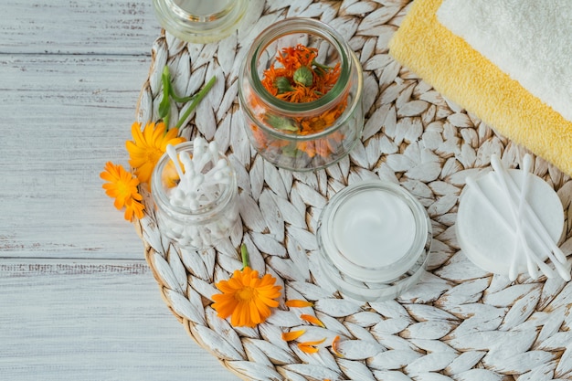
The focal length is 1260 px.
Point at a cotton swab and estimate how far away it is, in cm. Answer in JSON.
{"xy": [520, 226], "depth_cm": 73.8}
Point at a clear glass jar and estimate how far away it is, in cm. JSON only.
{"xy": [302, 119], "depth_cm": 73.4}
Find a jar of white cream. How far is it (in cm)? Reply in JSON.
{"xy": [374, 240], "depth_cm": 74.4}
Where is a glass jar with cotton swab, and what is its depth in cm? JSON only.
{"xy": [195, 195], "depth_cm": 73.5}
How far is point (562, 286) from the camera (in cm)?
76.0
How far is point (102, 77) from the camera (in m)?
0.848
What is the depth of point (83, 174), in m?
0.837
